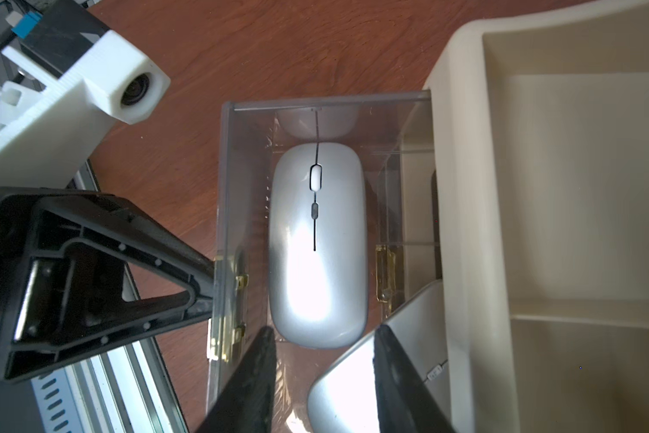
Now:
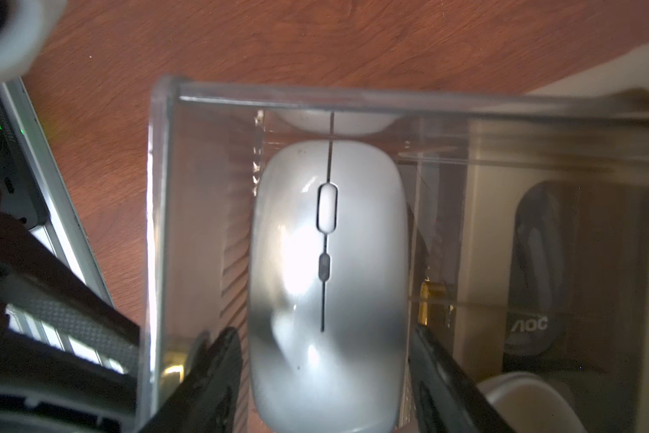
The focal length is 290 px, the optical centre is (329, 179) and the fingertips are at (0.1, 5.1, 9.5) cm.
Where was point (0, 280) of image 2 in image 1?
[133, 220]
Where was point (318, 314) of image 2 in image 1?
[311, 240]
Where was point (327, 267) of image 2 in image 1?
[316, 210]
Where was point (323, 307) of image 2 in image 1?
[314, 235]
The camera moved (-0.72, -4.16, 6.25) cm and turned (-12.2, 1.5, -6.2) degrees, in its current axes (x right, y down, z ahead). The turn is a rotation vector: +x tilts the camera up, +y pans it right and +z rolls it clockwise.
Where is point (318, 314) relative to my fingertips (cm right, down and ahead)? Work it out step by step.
In image 1: (311, 240)
Lens distortion: small
With the camera's turn undone = (311, 240) rotated by (12.2, -1.5, 6.2) degrees = (301, 175)
Disparity in y = 175 - 314 = -139 px
Pixels from centre = 175 - 179 = -4 px
Depth = (focal length × move down - pixels from centre × move ahead) / disparity = (290 × (-4.16) - (-4) × 6.25) / (-139) = (-1206.4 - (-25)) / (-139) = -1181.4 / (-139) = 8.5 cm
Right of the camera ≈ -0.3 cm
Down from the camera ≈ 3.7 cm
Offset = (right, down, depth) - fingertips = (-0.3, 3.7, 8.5) - (0.1, 5.1, 9.5) = (-0.4, -1.4, -1.0) cm
Between the fingers? maybe
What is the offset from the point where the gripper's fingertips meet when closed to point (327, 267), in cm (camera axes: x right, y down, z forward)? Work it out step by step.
In image 1: (316, 210)
Lens distortion: small
With the camera's turn undone = (316, 210) rotated by (12.2, -1.5, 6.2) degrees = (308, 146)
Disparity in y = 146 - 267 = -121 px
Pixels from centre = 146 - 179 = -33 px
Depth = (focal length × move down - pixels from centre × move ahead) / disparity = (290 × (-4.16) - (-33) × 6.25) / (-121) = (-1206.4 - (-206.25)) / (-121) = -1000.15 / (-121) = 8.3 cm
Right of the camera ≈ -0.1 cm
Down from the camera ≈ 2.3 cm
Offset = (right, down, depth) - fingertips = (-0.1, 2.3, 8.3) - (0.1, 5.1, 9.5) = (-0.2, -2.8, -1.2) cm
Between the fingers? no
